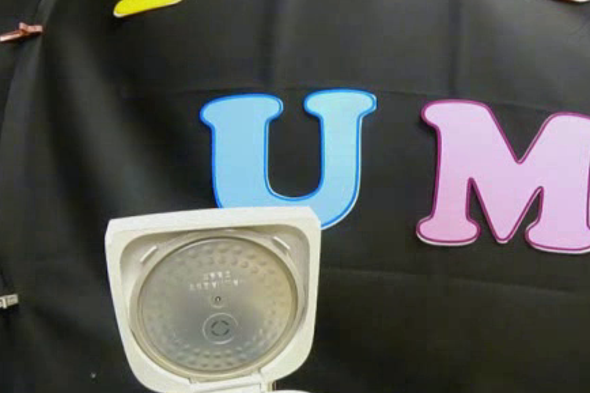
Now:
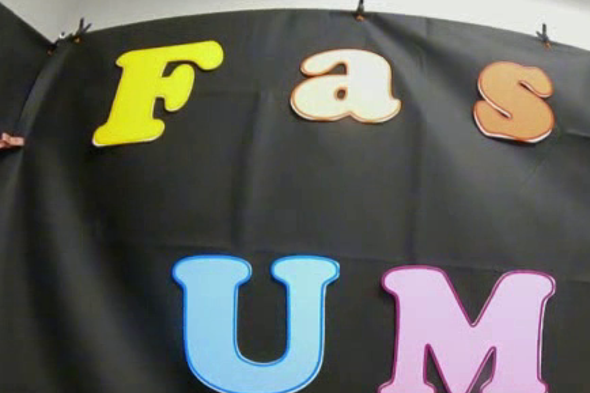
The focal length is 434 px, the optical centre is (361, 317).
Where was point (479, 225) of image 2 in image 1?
[525, 68]
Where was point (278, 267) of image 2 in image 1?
[311, 101]
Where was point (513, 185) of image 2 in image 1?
[560, 36]
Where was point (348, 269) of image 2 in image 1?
[386, 102]
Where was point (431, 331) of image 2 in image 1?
[475, 164]
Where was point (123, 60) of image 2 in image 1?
out of view
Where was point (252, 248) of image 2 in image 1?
[283, 84]
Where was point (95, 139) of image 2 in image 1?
[117, 11]
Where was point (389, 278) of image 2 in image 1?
[430, 110]
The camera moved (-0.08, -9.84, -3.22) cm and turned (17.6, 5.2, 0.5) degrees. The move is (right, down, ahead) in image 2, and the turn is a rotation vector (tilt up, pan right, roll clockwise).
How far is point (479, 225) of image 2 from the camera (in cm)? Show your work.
Match in image 1: (525, 68)
Lens distortion: too large to triangulate
Depth ≈ 82.3 cm
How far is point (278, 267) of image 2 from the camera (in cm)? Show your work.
Match in image 1: (311, 101)
Lens distortion: too large to triangulate
Depth ≈ 81.2 cm
